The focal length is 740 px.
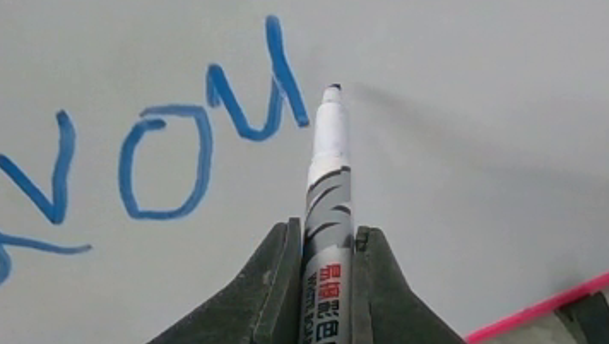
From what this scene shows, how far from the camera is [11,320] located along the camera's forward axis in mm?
232

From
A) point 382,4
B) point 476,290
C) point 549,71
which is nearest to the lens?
point 382,4

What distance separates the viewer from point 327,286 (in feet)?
0.408

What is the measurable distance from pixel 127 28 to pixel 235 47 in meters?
0.026

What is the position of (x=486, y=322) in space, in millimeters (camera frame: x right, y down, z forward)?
(69, 57, 278)

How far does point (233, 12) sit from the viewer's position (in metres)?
0.180

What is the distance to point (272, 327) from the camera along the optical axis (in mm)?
94

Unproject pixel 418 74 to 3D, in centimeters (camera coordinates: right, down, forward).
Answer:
(3.1, -2.7, 20.0)

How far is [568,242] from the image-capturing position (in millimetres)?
256

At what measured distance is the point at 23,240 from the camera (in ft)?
0.700

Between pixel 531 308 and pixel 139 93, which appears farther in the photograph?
pixel 531 308

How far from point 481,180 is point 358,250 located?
0.361ft

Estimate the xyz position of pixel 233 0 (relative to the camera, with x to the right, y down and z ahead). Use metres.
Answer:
(-0.017, -0.041, 0.178)

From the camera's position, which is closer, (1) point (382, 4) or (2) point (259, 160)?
(1) point (382, 4)

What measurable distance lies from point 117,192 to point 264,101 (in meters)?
0.049

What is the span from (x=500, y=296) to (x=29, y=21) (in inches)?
7.23

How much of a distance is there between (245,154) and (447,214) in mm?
71

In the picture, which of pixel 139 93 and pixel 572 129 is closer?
pixel 139 93

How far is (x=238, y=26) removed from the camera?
0.183 m

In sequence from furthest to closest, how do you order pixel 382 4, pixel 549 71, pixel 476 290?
pixel 476 290 > pixel 549 71 > pixel 382 4

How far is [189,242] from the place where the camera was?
224 millimetres

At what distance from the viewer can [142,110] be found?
0.193 metres

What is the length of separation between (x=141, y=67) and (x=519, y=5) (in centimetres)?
9.9
